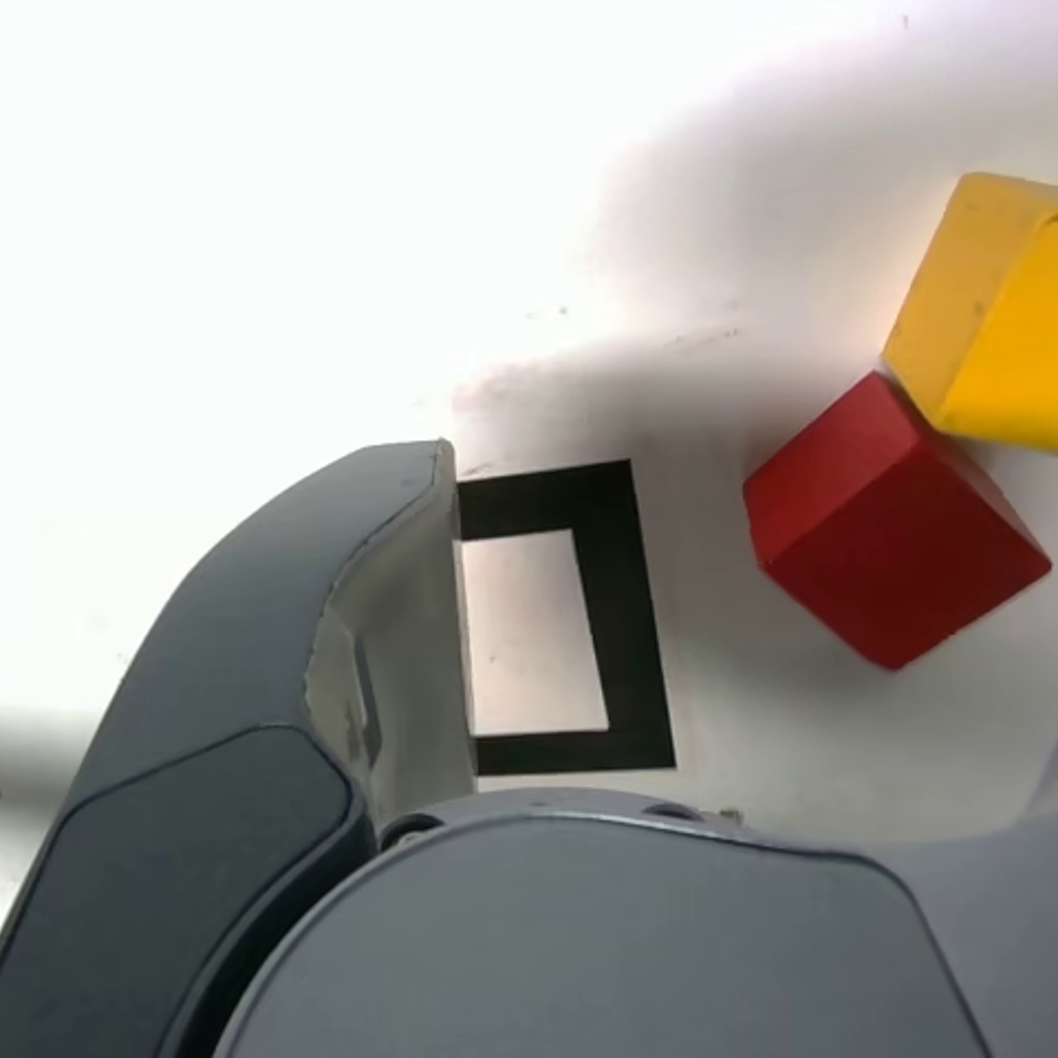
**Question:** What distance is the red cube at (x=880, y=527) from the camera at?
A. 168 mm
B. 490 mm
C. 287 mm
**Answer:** A. 168 mm

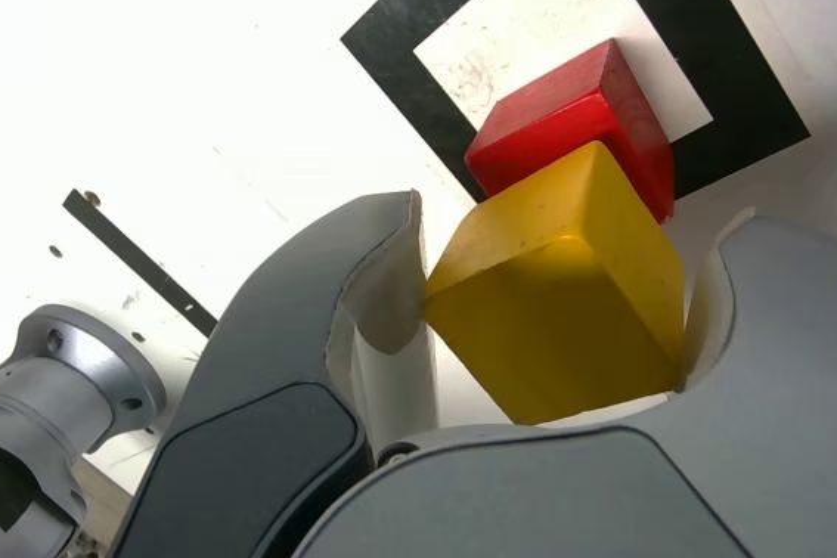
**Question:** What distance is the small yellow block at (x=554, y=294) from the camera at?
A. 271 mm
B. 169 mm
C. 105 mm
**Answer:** C. 105 mm

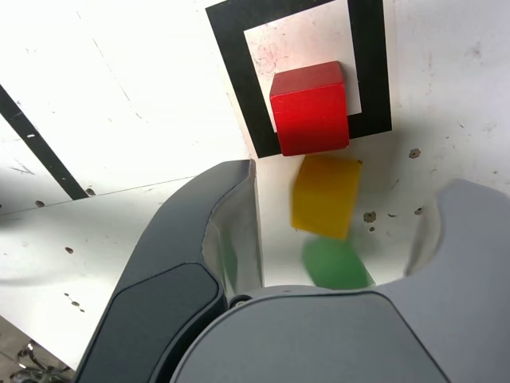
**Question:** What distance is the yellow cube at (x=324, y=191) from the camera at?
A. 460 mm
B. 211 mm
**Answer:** B. 211 mm

